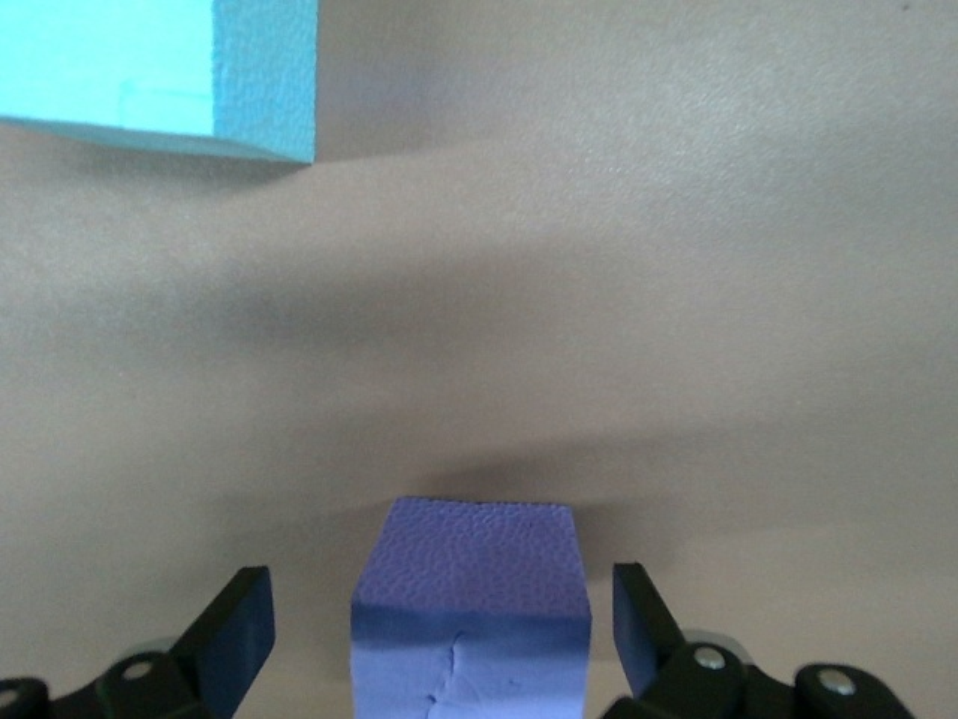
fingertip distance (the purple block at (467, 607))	3.6 cm
